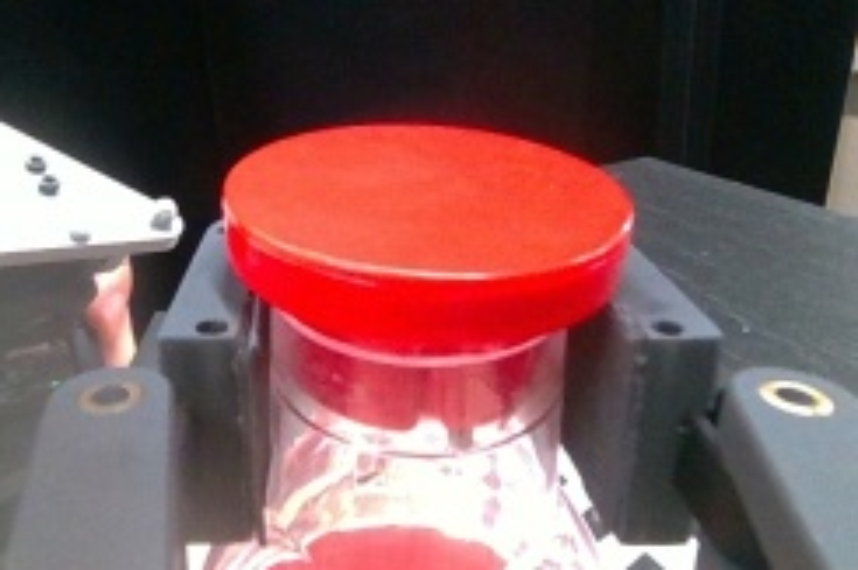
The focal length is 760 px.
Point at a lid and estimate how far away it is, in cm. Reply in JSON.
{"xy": [429, 236], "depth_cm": 7.1}
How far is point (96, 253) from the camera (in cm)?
15.8
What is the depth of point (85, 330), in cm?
19.8
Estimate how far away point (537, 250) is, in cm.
6.9
